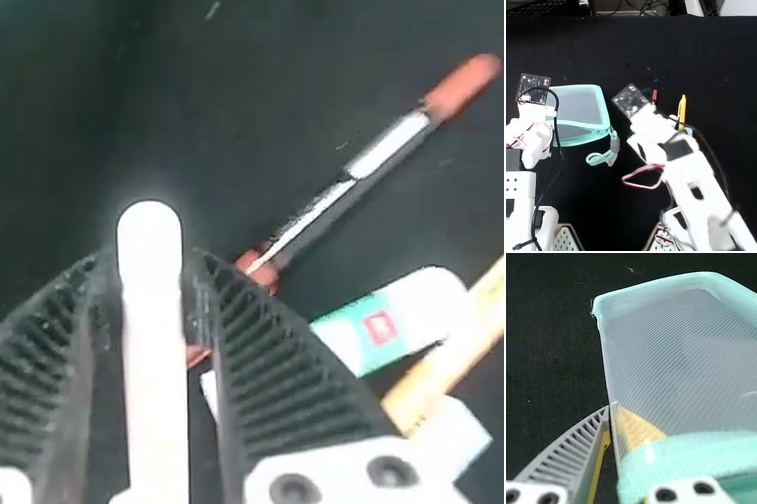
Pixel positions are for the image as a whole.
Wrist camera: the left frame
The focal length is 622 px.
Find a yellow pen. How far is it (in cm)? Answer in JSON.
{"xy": [493, 307], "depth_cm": 20.4}
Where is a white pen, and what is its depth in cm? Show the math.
Location: (150, 322)
Edge pixels: (123, 364), (186, 364)
Apparent span = 186 - 123 = 63 px
Actual span ≈ 1.3 cm
Depth = focal length × actual span / apparent span = 622 × 1.3 / 63 = 12.8 cm
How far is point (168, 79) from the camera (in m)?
0.196
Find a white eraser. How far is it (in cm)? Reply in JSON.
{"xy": [390, 322], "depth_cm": 18.7}
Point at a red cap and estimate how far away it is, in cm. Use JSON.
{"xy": [463, 86], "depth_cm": 21.2}
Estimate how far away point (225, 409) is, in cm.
9.4
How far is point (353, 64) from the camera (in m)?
0.208
